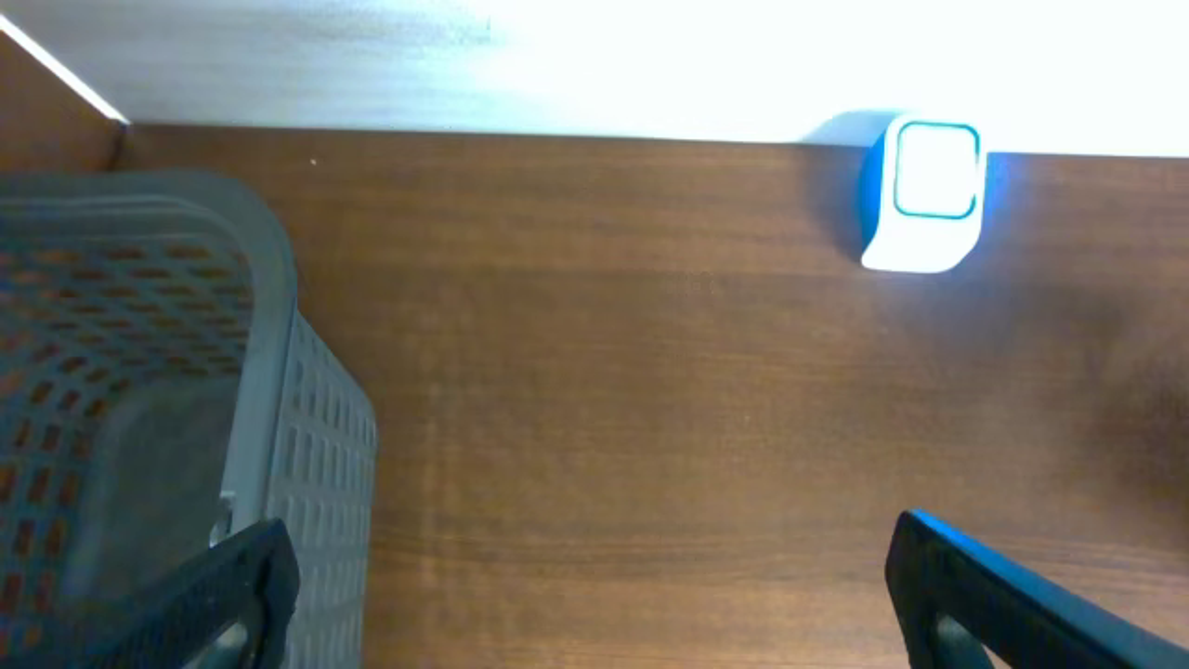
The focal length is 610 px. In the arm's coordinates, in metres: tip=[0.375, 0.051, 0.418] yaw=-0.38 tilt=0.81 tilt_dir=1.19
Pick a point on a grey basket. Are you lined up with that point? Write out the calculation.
Grey basket: at (151, 275)
Going straight down, the gripper lands at: (592, 557)
Offset right in the picture ≈ -0.261 m
Offset up in the picture ≈ 0.150 m
Picture right, in the arm's axes = (cos(yaw), sin(yaw)) = (cos(-0.38), sin(-0.38)) = (0.929, -0.371)
Picture up, in the arm's axes = (-sin(yaw), cos(yaw)) = (0.371, 0.929)
Move = offset right × picture right + offset up × picture up = -0.261 × (0.929, -0.371) + 0.150 × (0.371, 0.929) = (-0.187, 0.236) m
New position = tip + move = (0.375, 0.051) + (-0.187, 0.236) = (0.188, 0.287) m
Length of the move = √((-0.187)² + 0.236²) = 0.301 m
Lined up (within 0.02 m)? 0.301 ≥ 0.02, so no
